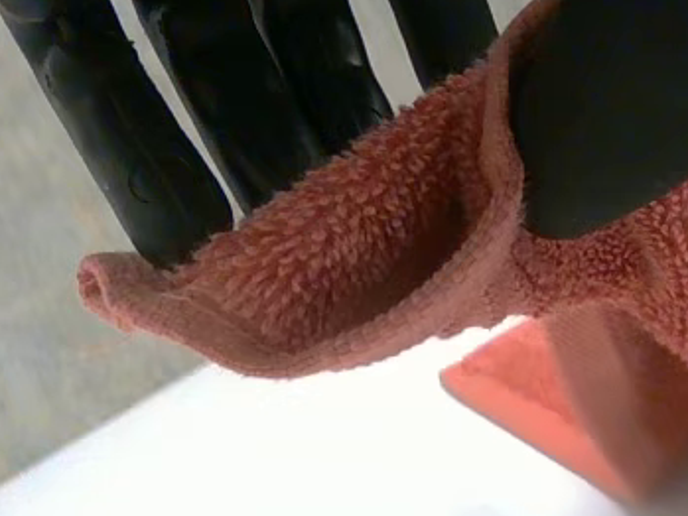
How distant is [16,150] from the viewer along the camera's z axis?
612mm

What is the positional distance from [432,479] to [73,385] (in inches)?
16.43

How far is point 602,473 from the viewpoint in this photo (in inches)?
10.61

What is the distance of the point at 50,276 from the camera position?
63.2cm

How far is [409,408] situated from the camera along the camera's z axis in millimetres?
394

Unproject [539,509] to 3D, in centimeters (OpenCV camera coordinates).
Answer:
(7.0, 9.0, 27.2)

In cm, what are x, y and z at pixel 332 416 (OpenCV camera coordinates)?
(-0.6, 8.9, 43.3)

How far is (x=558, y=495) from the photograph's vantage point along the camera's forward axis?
27.3 centimetres

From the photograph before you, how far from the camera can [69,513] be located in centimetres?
51.1

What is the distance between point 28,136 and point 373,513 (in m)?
0.434

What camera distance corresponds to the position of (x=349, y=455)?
38.3 centimetres

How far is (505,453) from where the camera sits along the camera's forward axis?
313 millimetres

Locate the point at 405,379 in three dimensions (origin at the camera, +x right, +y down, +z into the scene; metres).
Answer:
(0.034, 0.067, 0.427)

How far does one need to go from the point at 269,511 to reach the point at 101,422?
1.082ft

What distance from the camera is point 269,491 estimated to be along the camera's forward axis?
1.290ft
